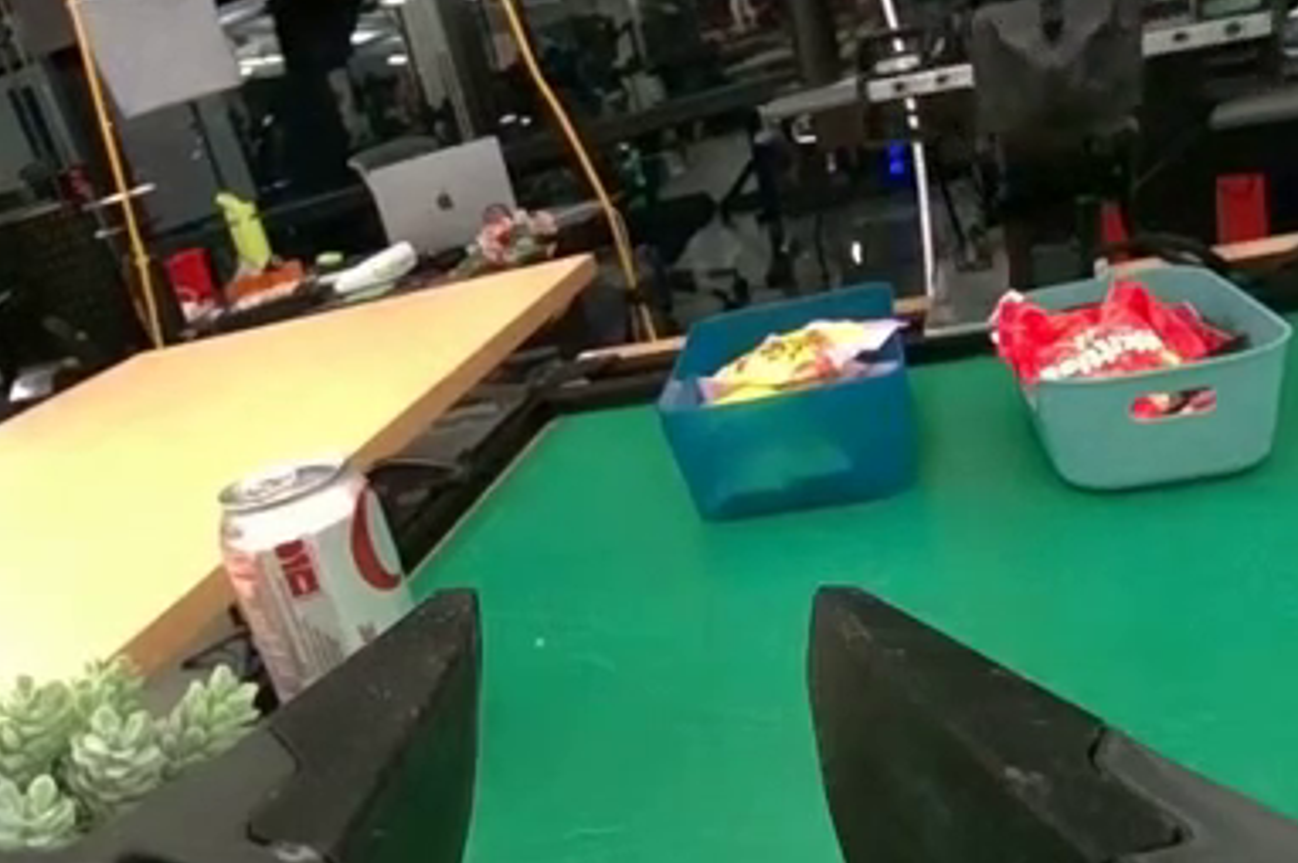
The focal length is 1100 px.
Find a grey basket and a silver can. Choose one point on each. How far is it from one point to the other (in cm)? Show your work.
Grey basket: at (1116, 450), depth ~ 48.2 cm
Silver can: at (310, 548), depth ~ 42.0 cm
Offset in the image plane ~ 34.5 cm
Depth offset = 48.2 - 42.0 = 6.2 cm
Straight-line distance = sqrt(offset in the image plane**2 + depth offset**2) = sqrt(34.5**2 + 6.2**2) = 35.1 cm
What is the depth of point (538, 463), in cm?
74.7
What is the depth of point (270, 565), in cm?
42.1
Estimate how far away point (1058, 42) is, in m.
0.490
